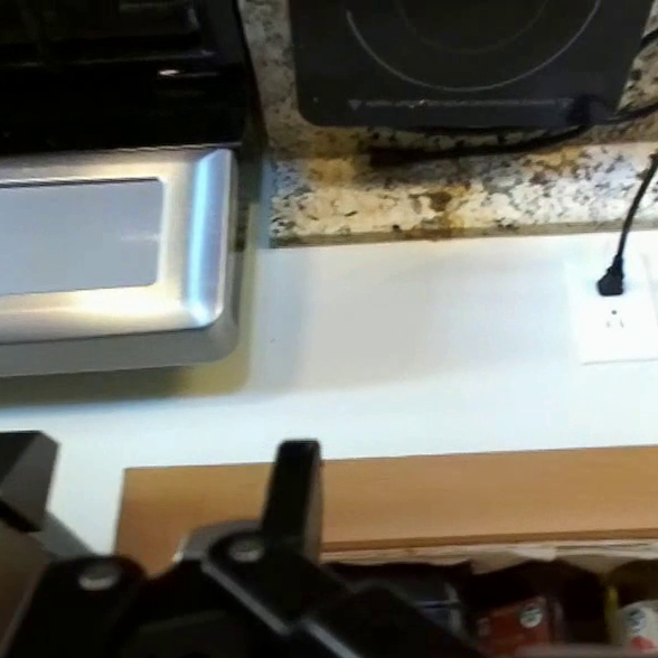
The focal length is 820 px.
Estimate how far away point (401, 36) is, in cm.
66.2
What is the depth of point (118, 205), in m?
0.682
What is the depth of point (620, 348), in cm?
75.9
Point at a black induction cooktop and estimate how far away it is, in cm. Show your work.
Position in the image: (406, 63)
Edge pixels: (295, 64), (630, 64)
Size in pixels = 630 - 295 = 335 px
True size ≈ 28.4 cm
Distance = focal length · true size / size in pixels = 820 · 28.4 / 335 = 69.5 cm
